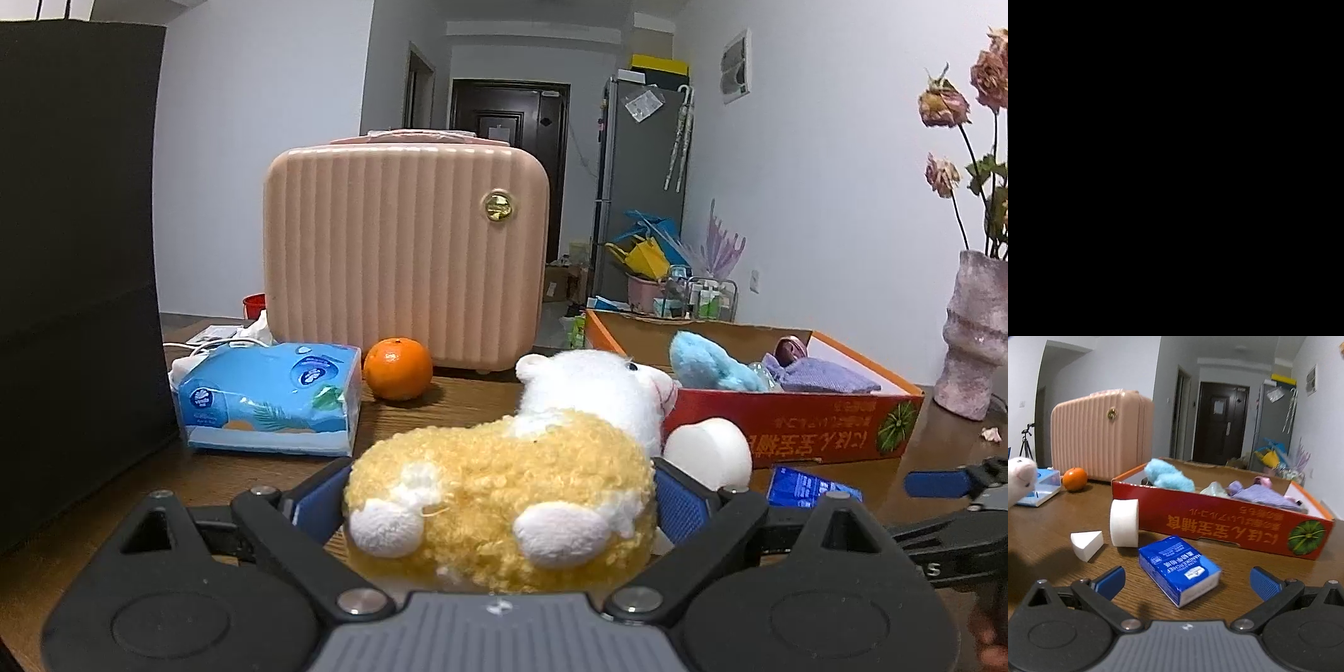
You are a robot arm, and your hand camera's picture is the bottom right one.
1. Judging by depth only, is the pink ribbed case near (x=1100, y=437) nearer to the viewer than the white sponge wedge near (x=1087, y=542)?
No.
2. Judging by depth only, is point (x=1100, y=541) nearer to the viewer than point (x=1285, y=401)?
Yes.
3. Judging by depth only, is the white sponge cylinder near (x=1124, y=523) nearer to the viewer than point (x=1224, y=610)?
No.
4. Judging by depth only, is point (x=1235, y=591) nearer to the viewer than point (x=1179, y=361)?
Yes.
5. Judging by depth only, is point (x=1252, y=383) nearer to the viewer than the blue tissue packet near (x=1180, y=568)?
No.
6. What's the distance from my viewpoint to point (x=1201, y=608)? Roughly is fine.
16 cm.
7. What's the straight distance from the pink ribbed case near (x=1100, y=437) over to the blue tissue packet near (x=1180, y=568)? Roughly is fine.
38 cm.
